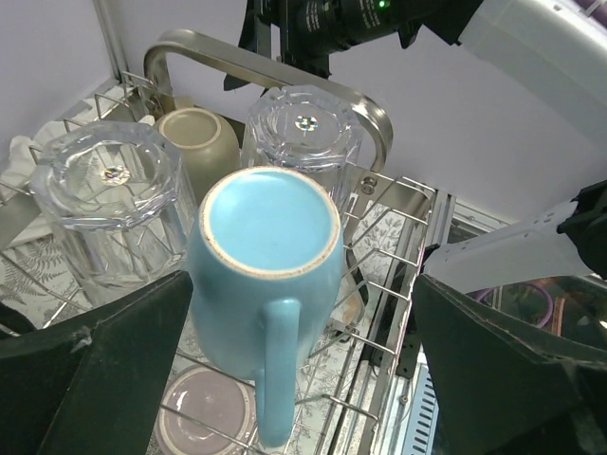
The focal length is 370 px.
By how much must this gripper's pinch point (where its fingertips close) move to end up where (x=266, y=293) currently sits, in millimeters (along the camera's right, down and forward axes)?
(-12, 5, -7)

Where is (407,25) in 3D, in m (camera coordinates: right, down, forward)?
(0.085, -0.175, 0.308)

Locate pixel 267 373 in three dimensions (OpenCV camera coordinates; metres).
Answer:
(-0.016, 0.059, 0.154)

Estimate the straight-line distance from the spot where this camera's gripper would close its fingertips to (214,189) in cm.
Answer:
5.2

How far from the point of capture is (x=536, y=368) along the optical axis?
0.068m

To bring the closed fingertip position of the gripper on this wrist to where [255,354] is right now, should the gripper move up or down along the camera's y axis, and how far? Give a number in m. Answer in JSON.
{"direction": "down", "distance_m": 0.039}

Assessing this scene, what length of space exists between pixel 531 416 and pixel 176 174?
16.7 centimetres

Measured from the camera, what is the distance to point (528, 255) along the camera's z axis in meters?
0.361

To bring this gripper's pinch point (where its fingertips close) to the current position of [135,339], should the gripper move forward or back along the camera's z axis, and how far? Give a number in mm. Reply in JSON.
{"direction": "back", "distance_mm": 47}

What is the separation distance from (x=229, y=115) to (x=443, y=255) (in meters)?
0.607

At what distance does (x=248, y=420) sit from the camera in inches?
14.99

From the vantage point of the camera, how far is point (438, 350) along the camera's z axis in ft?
0.386

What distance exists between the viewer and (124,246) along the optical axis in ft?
0.590

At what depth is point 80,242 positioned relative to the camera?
0.579 ft

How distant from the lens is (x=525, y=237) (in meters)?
0.357

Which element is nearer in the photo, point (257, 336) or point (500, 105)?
point (257, 336)

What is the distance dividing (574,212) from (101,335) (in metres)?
0.382

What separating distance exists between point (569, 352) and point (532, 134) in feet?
2.220

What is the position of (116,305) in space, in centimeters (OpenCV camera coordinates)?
(-5.3, 2.0, 10.2)

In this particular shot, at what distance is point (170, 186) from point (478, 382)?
15.2 cm

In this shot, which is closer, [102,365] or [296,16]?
[102,365]

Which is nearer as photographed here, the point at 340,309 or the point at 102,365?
the point at 102,365

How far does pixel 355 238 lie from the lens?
69.4 cm

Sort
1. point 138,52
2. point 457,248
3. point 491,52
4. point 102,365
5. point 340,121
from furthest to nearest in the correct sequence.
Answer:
point 138,52 → point 457,248 → point 491,52 → point 340,121 → point 102,365

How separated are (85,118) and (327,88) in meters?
0.678

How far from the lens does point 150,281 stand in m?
0.204

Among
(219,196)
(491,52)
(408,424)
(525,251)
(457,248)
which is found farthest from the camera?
(408,424)
